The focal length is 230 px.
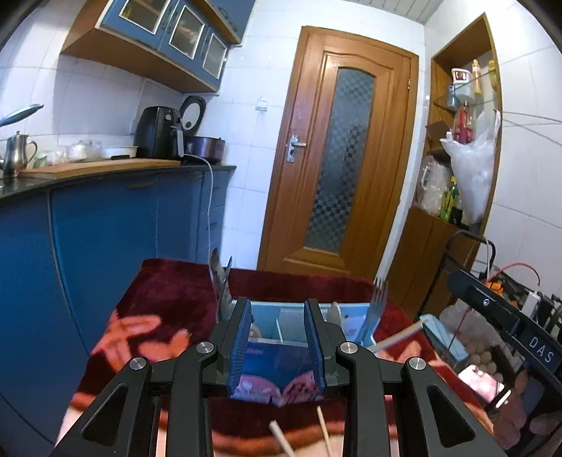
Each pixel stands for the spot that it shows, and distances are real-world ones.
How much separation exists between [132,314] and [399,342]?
1.553 ft

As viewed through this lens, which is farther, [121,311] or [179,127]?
[179,127]

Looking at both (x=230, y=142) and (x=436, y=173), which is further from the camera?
(x=230, y=142)

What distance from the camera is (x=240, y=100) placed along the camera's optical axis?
1375 mm

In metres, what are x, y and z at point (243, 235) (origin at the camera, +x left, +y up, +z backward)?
(0.272, -0.052, -1.621)

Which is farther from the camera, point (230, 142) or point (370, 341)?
point (230, 142)

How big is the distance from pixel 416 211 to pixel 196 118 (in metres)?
1.520

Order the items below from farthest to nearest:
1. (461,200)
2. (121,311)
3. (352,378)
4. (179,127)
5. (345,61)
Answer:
1. (345,61)
2. (179,127)
3. (461,200)
4. (121,311)
5. (352,378)

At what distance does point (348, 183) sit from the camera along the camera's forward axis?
4.644 feet

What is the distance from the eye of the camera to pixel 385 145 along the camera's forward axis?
1.308 meters

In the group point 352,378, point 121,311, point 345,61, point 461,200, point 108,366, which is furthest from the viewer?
point 345,61

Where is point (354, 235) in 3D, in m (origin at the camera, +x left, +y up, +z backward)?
(-0.498, -0.041, -1.487)

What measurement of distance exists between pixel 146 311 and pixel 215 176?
1.079m

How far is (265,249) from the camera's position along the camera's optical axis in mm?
1598

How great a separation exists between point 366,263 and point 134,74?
193.7 cm

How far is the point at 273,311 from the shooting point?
243 millimetres

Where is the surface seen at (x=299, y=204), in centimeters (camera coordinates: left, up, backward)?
(-12.3, 15.5, -148.4)

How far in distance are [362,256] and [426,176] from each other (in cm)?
70.2

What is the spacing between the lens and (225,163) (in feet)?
4.929

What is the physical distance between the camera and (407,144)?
1278 millimetres

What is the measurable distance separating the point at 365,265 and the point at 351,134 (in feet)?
2.964

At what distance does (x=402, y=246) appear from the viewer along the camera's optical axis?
1256mm

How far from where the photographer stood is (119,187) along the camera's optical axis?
1.860 feet
